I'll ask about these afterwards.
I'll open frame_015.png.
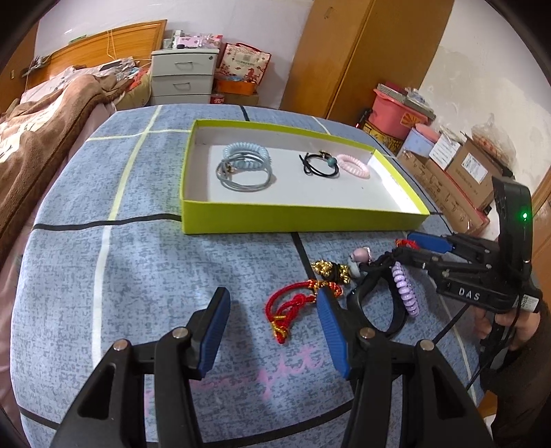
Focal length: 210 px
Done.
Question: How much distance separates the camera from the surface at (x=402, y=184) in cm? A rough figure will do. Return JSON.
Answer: {"estimate_cm": 26}

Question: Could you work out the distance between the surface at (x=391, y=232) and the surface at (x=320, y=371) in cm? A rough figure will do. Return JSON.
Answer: {"estimate_cm": 18}

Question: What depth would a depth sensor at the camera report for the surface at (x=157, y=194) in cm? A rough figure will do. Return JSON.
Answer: {"estimate_cm": 17}

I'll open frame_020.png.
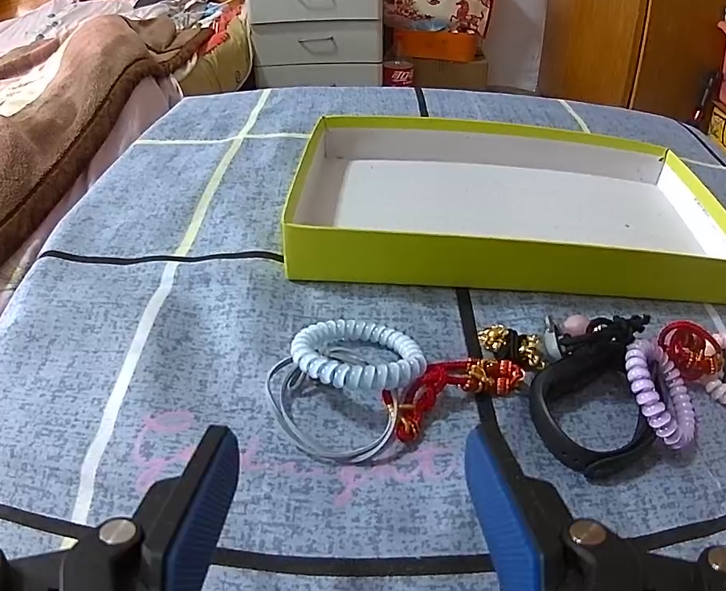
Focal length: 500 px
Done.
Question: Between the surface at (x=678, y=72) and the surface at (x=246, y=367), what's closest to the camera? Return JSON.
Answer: {"estimate": "surface at (x=246, y=367)"}

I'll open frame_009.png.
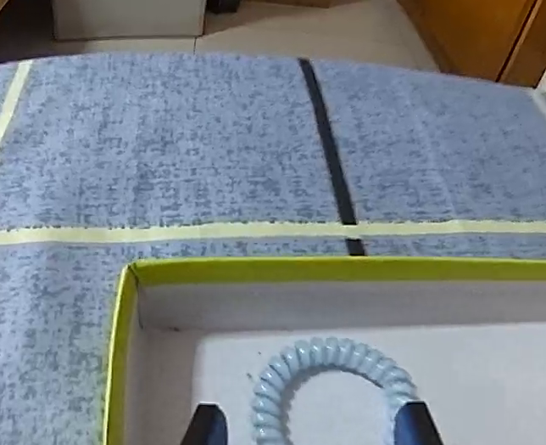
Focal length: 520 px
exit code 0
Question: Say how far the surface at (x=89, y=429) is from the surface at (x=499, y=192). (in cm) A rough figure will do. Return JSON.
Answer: {"estimate_cm": 21}

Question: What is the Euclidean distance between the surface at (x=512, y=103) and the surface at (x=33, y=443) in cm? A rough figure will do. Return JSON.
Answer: {"estimate_cm": 31}

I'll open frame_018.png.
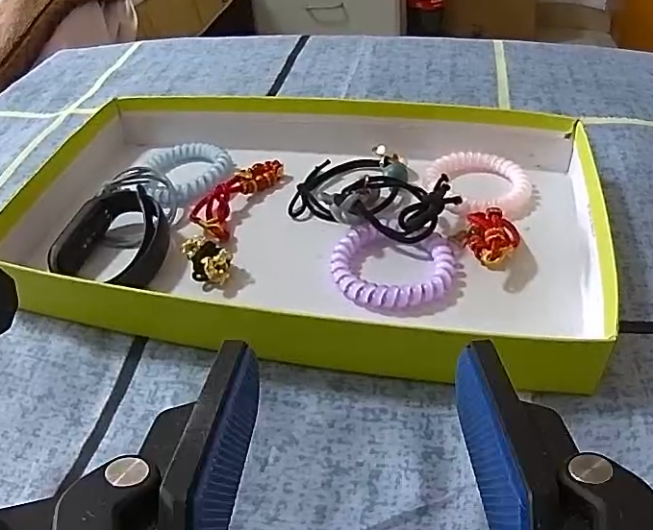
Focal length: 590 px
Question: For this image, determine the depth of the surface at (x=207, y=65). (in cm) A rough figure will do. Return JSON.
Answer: {"estimate_cm": 44}

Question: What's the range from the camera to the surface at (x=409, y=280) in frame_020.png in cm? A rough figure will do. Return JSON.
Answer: {"estimate_cm": 25}

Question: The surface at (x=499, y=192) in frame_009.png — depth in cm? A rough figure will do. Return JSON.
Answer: {"estimate_cm": 24}

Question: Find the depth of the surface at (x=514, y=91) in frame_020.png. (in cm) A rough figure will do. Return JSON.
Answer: {"estimate_cm": 181}

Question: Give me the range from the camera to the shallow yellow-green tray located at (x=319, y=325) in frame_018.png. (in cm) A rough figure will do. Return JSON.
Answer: {"estimate_cm": 20}

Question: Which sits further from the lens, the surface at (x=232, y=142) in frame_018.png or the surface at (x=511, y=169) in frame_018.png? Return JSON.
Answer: {"estimate": "surface at (x=232, y=142) in frame_018.png"}

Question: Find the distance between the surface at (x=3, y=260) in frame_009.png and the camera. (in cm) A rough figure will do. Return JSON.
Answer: {"estimate_cm": 18}

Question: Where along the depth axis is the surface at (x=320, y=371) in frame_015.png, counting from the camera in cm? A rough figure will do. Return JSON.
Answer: {"estimate_cm": 11}

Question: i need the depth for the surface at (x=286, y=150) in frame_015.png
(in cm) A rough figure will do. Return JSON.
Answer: {"estimate_cm": 27}

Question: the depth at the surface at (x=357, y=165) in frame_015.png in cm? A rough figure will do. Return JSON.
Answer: {"estimate_cm": 30}

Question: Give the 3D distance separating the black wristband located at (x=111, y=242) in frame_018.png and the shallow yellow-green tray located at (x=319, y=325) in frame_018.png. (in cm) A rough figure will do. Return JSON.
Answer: {"estimate_cm": 14}

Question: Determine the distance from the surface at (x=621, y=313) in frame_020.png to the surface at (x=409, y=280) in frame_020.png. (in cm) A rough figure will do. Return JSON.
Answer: {"estimate_cm": 12}

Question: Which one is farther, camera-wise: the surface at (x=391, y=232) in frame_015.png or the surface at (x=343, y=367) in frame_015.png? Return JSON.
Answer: {"estimate": "surface at (x=391, y=232) in frame_015.png"}

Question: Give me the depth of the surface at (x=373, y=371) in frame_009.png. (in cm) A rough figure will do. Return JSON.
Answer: {"estimate_cm": 16}

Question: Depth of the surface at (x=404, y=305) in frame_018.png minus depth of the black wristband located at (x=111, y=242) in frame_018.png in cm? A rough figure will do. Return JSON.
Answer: {"estimate_cm": -5}

